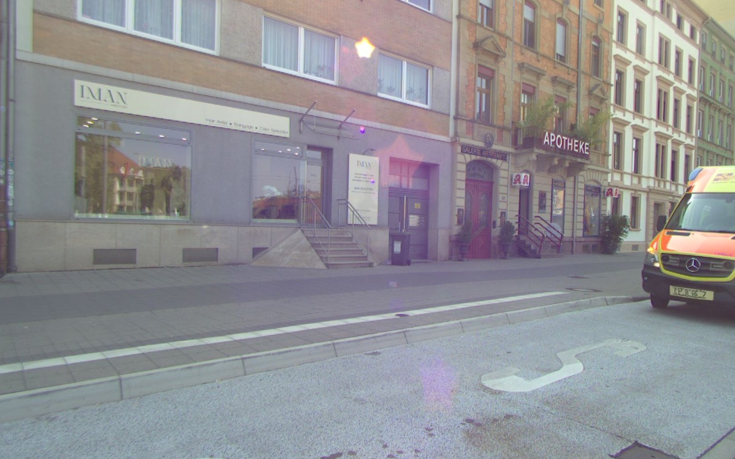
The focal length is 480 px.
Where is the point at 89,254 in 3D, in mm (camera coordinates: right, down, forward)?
(-6341, 556, 11241)

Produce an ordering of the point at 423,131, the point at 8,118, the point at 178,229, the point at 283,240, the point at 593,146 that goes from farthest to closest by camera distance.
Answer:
1. the point at 593,146
2. the point at 423,131
3. the point at 283,240
4. the point at 178,229
5. the point at 8,118

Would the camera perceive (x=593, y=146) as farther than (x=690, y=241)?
Yes

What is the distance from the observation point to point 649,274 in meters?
8.42

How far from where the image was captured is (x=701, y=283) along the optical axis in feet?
24.9

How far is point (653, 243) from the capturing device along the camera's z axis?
8408mm

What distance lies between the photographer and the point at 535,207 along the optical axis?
22.3 m

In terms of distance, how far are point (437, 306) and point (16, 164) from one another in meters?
9.38

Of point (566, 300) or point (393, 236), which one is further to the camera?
point (393, 236)

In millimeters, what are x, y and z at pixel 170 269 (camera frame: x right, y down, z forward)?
(-4639, 918, 11565)

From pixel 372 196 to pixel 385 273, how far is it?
183 inches

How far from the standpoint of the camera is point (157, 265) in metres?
12.1

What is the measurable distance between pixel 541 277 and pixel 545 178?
11009mm

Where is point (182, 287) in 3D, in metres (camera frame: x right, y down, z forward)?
(-3.38, 1.02, 8.96)

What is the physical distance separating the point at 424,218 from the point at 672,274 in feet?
36.8

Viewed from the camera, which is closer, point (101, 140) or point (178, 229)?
point (178, 229)

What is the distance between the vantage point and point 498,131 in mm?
20115

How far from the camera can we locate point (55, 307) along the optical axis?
6.90m

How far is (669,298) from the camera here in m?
8.68

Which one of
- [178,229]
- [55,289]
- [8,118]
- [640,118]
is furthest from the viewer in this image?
[640,118]

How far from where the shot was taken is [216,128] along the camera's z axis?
13.0 meters

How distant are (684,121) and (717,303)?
32.1 metres

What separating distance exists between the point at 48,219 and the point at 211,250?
3690mm
